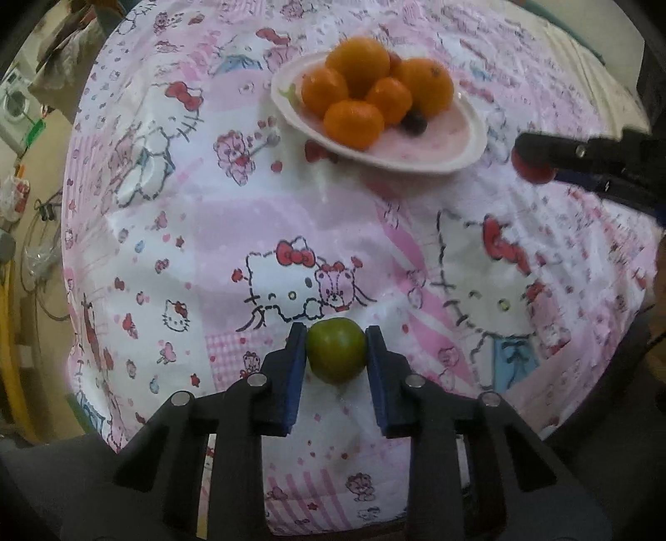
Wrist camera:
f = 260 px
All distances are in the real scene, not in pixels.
| direct distance the spot at pixel (271, 264)–the spot at pixel (273, 202) | 0.044 m. |
| depth to the spot at pixel (273, 202) | 0.162 m. |
| the spot at pixel (268, 160) to the spot at pixel (261, 290) straight line | 0.096 m. |
| real distance the spot at pixel (531, 176) to the spot at pixel (302, 95) | 0.174 m. |
| camera range to the spot at pixel (302, 95) | 0.172 m. |
| camera depth of the spot at pixel (261, 290) | 0.138 m. |
| the spot at pixel (445, 113) distance to camera | 0.210 m. |
| nearest to cam (the spot at pixel (268, 160)|the spot at pixel (531, 176)) | The spot at pixel (531, 176). |
